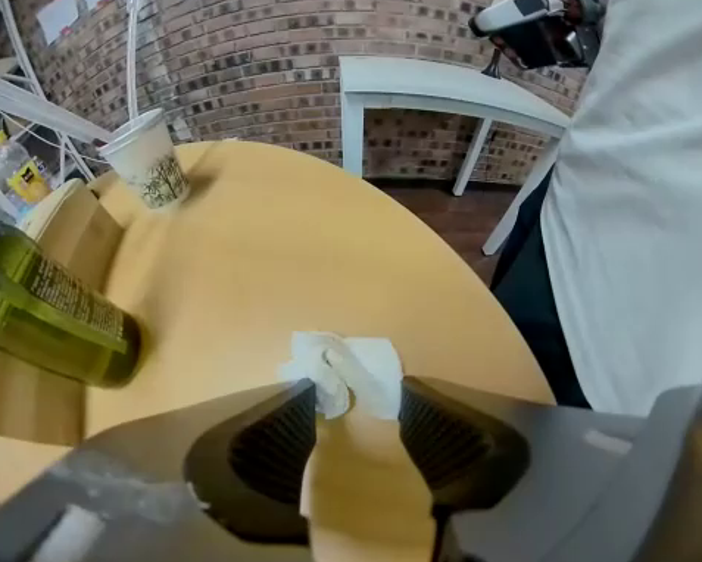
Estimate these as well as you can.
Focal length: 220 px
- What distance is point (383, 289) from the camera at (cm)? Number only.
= 15.2
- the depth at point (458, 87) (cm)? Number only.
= 46.0
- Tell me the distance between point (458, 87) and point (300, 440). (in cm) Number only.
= 78.3
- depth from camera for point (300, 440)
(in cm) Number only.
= 8.2
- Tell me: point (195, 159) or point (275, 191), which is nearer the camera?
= point (275, 191)
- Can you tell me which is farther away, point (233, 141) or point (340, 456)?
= point (233, 141)
